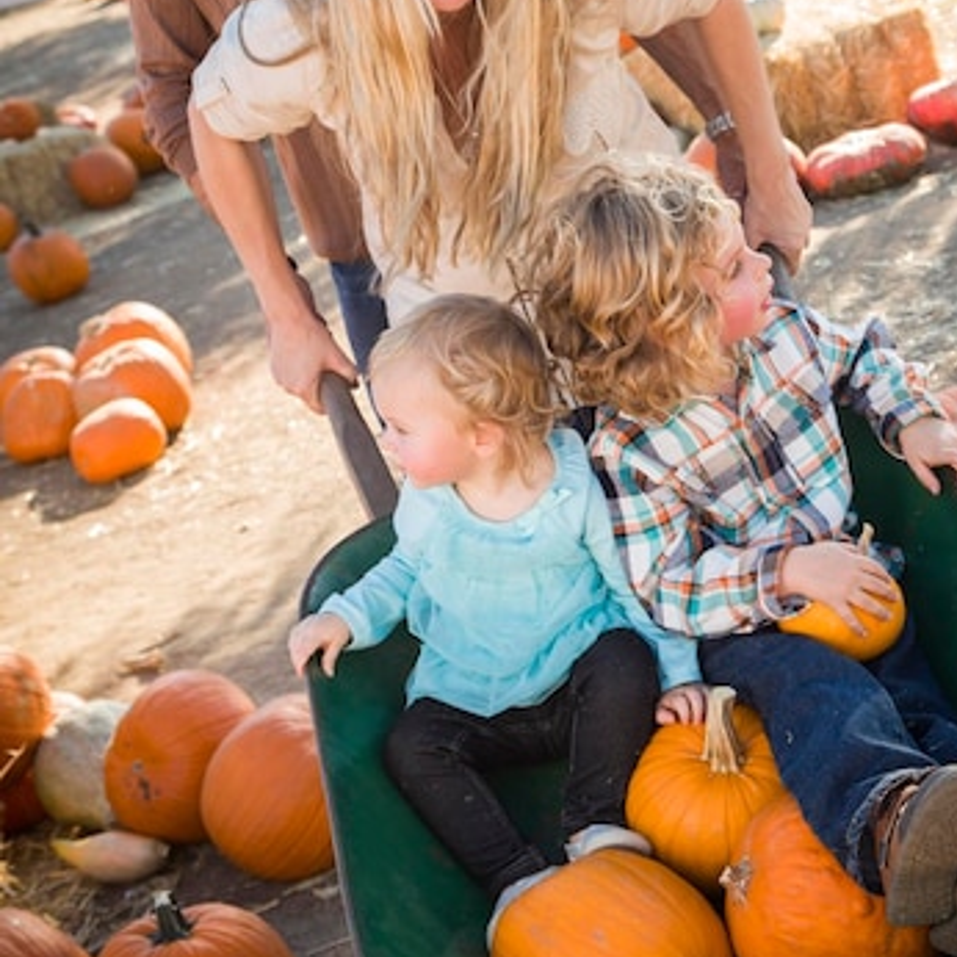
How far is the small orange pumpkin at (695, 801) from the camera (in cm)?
249.2
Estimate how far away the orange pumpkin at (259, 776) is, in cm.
419.1
